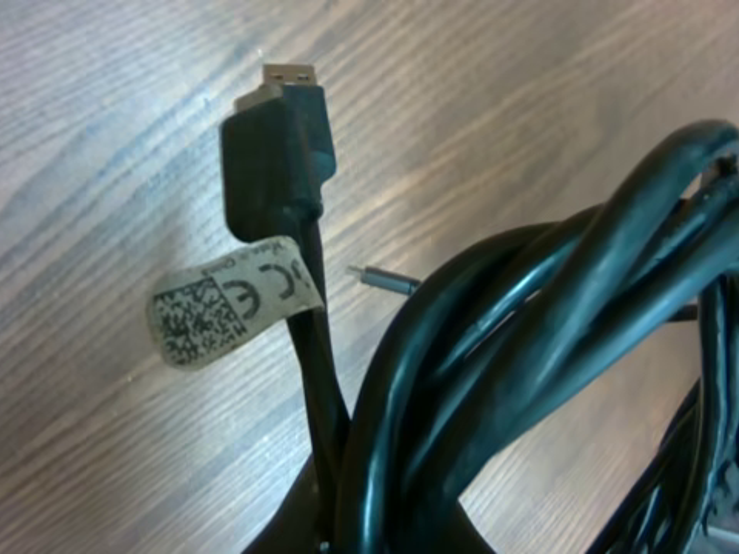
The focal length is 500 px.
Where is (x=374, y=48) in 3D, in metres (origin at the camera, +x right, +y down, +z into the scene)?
(0.004, -0.152, 0.332)

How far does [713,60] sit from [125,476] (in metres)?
0.60

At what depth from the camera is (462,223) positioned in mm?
363

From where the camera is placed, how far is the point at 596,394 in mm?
422

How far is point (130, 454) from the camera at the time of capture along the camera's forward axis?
0.28 metres

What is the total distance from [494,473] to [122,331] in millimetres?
283

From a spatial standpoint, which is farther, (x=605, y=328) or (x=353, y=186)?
(x=353, y=186)

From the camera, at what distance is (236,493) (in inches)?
12.10

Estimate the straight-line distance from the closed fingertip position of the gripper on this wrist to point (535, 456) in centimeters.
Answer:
34.9

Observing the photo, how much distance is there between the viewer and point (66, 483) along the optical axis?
10.69 inches

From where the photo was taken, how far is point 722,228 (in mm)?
72

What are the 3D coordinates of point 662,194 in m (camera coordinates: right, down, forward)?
(0.040, -0.011, 0.066)

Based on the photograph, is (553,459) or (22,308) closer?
(22,308)

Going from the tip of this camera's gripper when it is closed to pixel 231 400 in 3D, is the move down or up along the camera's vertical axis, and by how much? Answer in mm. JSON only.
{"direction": "down", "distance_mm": 41}

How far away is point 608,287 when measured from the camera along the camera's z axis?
0.210 ft

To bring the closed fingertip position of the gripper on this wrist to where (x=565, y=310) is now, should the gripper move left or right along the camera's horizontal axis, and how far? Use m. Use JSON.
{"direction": "right", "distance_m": 0.023}

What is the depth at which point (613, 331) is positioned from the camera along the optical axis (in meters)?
0.07

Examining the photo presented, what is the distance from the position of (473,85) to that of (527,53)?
0.06 meters

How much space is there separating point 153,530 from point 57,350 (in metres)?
0.12

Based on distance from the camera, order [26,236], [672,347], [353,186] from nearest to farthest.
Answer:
[26,236] < [353,186] < [672,347]

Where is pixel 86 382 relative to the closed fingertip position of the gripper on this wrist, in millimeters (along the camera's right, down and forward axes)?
(-154, 23, 178)

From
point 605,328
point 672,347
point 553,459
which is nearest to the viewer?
point 605,328

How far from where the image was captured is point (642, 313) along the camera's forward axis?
0.07 metres

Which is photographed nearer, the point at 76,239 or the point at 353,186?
the point at 76,239

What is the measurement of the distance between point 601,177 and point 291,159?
15.27 inches

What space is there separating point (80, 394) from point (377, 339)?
17.6 centimetres

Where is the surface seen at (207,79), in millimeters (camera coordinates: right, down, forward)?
(-94, -115, 292)
